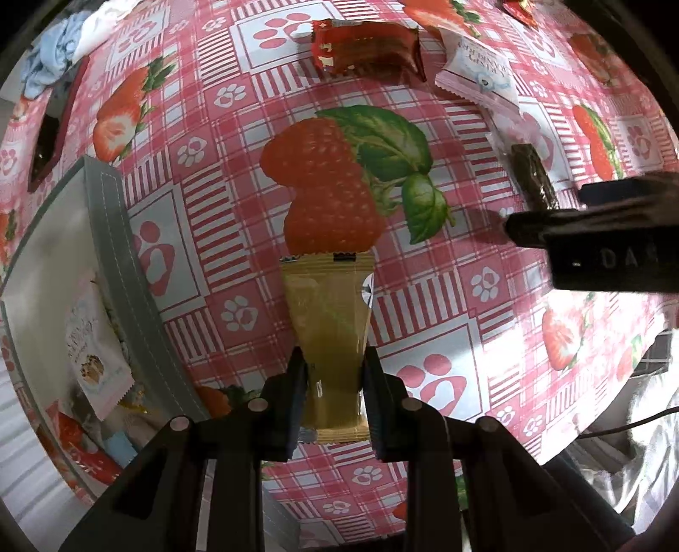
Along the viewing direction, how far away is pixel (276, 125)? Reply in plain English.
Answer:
That's 106 mm.
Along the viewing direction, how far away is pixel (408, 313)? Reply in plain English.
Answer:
That's 115 mm.
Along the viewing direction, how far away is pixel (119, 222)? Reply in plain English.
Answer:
That's 99 mm.
